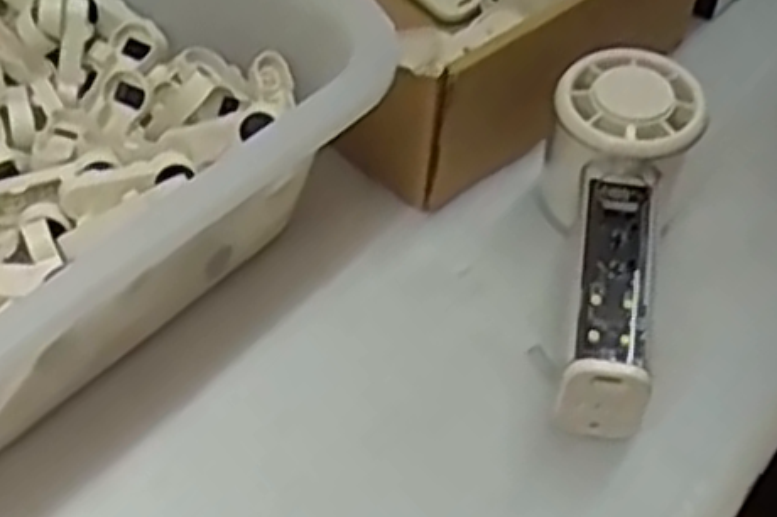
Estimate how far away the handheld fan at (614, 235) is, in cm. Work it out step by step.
Edges: (645, 51), (566, 433)
True size ≈ 14.6 cm
Size in the image = sqrt((645 - 566)^2 + (433 - 51)^2) = 390 px
Focal length ≈ 1130 px
Distance from the camera = focal length * true size / size in the image = 1130 * 14.6 / 390 = 42.3 cm
